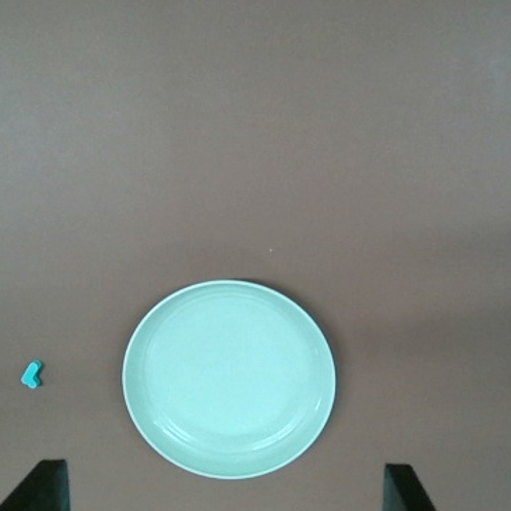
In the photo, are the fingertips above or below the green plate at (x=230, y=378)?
Below

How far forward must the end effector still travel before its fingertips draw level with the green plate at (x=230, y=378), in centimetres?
Approx. 35.1 cm

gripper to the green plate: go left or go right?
Left

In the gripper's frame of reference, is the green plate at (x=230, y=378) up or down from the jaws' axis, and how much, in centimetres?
Down: 7.7 cm

